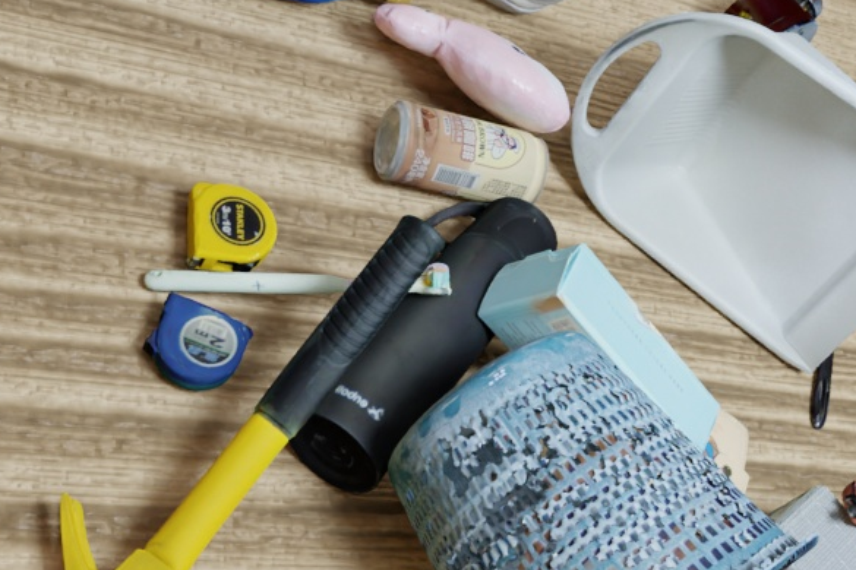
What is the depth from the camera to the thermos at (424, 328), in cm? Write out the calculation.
Opposite edges: (536, 206), (321, 478)
Actual span parallel to the image plane: about 23.3 cm
Span in pixels = sqrt((536 - 321)^2 + (478 - 206)^2) = 347 px
Focal length: about 1340 px
Depth = focal length * actual span / span in pixels = 1340 * 23.3 / 347 = 90.0 cm
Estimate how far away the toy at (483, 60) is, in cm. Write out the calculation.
Opposite edges: (384, 4), (559, 130)
Actual span parallel to the image plane: about 16.0 cm
Span in pixels = sqrt((559 - 384)^2 + (130 - 4)^2) = 216 px
Depth = focal length * actual span / span in pixels = 1340 * 16.0 / 216 = 99.3 cm
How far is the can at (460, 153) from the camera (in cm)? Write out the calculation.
Opposite edges: (375, 135), (545, 175)
Actual span parallel to the image plane: about 12.7 cm
Span in pixels = sqrt((545 - 375)^2 + (175 - 135)^2) = 175 px
Depth = focal length * actual span / span in pixels = 1340 * 12.7 / 175 = 97.2 cm
